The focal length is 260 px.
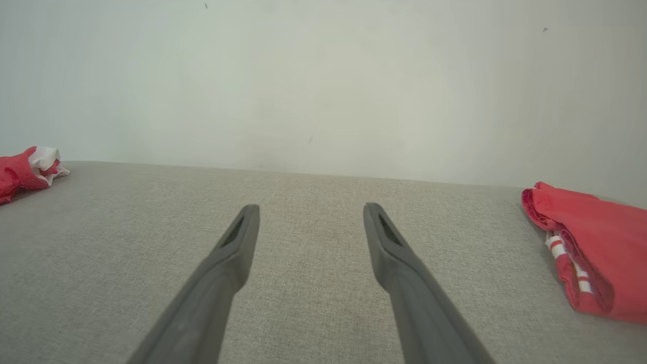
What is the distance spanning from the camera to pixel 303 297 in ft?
0.612

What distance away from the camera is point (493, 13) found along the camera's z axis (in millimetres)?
423

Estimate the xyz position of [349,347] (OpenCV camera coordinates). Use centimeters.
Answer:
(1.6, 10.3, 15.4)

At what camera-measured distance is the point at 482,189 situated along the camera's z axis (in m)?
0.362

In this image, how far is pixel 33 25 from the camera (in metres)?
0.547

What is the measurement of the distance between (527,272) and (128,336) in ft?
1.000

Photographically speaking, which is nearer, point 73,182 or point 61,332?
point 61,332

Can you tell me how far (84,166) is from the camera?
441 mm

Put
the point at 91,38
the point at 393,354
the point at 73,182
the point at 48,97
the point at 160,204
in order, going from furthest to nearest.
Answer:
the point at 48,97 > the point at 91,38 > the point at 73,182 > the point at 160,204 > the point at 393,354

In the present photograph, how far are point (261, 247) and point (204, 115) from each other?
17.45 inches

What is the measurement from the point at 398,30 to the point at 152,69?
489 millimetres

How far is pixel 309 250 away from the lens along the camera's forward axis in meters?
0.232

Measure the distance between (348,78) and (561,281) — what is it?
1.402ft

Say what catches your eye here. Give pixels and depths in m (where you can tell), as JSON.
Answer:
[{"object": "garment", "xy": [10, 176]}, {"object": "pale wall", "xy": [320, 72], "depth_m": 0.502}]

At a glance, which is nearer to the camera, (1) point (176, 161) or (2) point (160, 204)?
(2) point (160, 204)

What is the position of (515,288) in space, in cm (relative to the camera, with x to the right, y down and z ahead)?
(14.9, 8.2, 19.5)

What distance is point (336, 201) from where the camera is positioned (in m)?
0.313

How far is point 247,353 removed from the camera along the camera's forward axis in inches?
5.97
